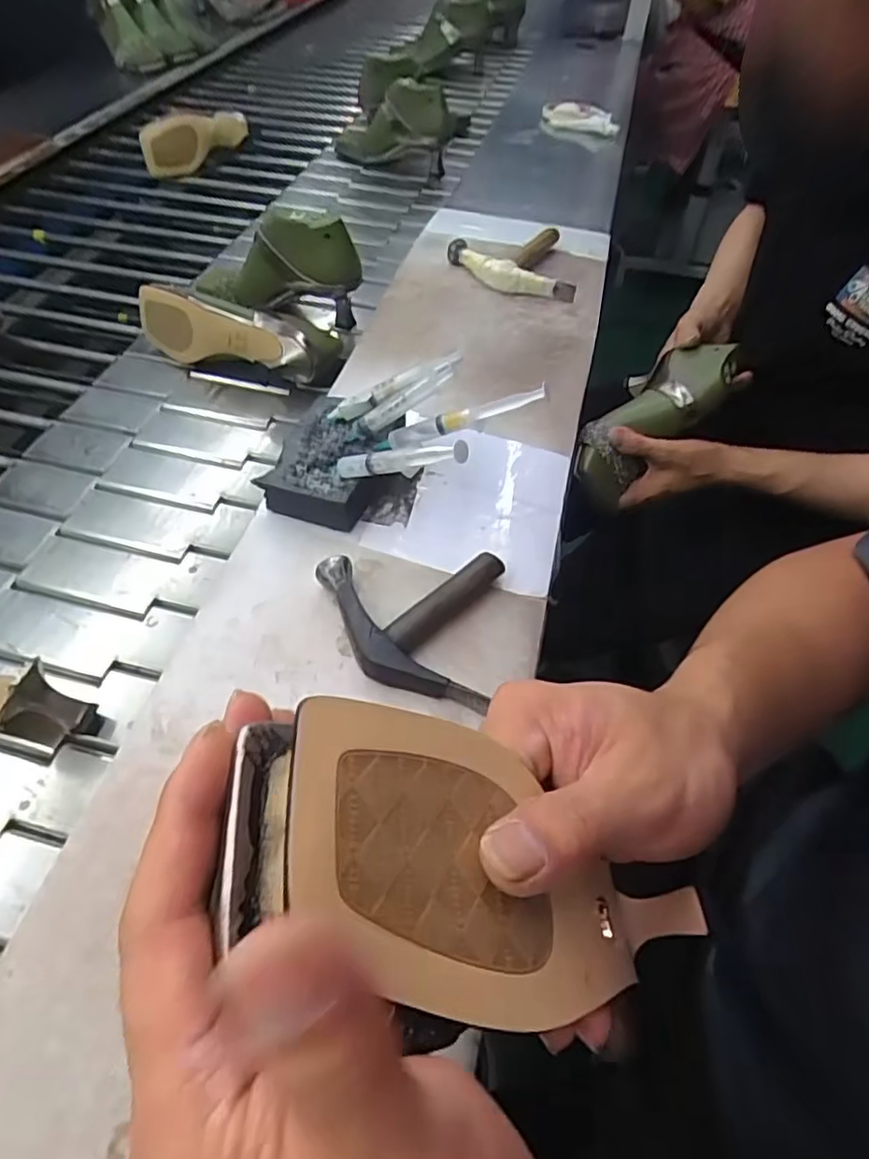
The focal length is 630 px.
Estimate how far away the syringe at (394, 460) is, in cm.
47.3
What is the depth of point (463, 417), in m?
0.492
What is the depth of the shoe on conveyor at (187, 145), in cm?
108.5
